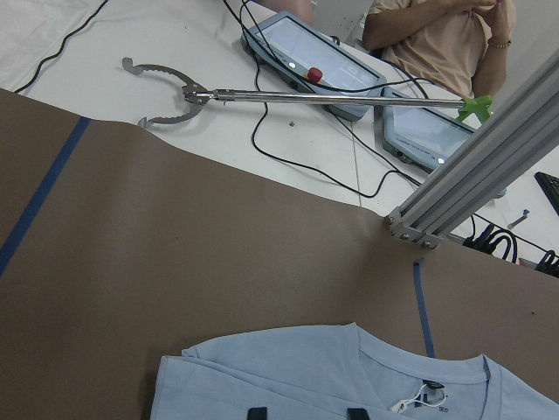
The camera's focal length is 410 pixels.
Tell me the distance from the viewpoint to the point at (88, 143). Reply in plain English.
Estimated at 15.7 inches.
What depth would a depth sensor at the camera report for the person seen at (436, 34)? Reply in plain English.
Approximately 53.0 inches.
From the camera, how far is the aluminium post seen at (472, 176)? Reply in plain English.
16.5 inches.
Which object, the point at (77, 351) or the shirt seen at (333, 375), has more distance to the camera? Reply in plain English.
The shirt seen at (333, 375), I'd say.
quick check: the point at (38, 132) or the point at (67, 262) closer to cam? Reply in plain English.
Should be the point at (67, 262).
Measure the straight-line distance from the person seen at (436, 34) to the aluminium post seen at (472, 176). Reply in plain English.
Somewhere around 44.3 inches.
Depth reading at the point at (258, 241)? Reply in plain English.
About 16.3 inches.
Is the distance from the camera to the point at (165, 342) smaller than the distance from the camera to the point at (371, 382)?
Yes.
